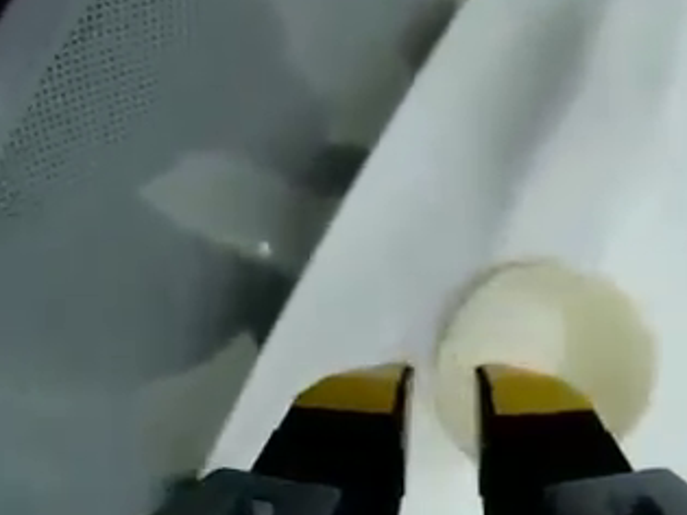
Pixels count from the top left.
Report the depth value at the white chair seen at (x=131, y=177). I'd estimate 20.9 centimeters.
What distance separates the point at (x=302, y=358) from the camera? It's about 25.1 centimeters away.
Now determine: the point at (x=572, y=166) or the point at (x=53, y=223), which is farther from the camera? I'd go with the point at (x=572, y=166).
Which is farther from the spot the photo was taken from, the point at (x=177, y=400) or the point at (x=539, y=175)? The point at (x=177, y=400) is further.
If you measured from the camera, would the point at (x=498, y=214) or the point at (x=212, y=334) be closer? The point at (x=498, y=214) sits closer.
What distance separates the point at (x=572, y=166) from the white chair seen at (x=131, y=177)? Roughly 22.9 centimeters in a straight line.
